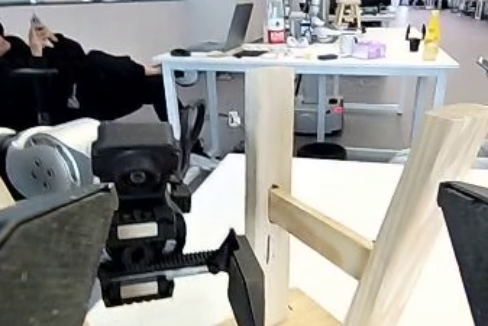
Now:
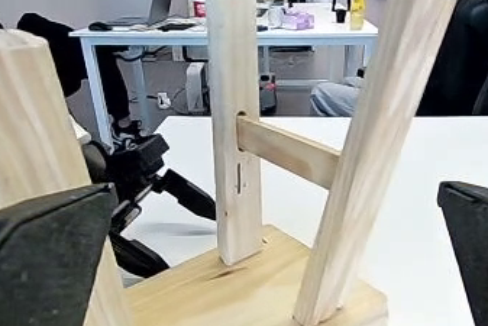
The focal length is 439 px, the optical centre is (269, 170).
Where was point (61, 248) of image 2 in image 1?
on the gripper
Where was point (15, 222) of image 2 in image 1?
on the gripper
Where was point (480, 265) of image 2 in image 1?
on the gripper
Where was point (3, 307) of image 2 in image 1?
on the gripper
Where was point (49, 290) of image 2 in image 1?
on the gripper
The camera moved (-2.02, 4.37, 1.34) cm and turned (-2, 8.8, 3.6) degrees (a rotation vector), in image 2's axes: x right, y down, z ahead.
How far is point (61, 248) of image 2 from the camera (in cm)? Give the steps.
Same point in image 1: it moves with the camera, so can't triangulate
Depth by eye ≈ 7.8 cm
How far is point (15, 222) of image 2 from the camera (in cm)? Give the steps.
Same point in image 1: it moves with the camera, so can't triangulate
Depth by eye ≈ 6.7 cm
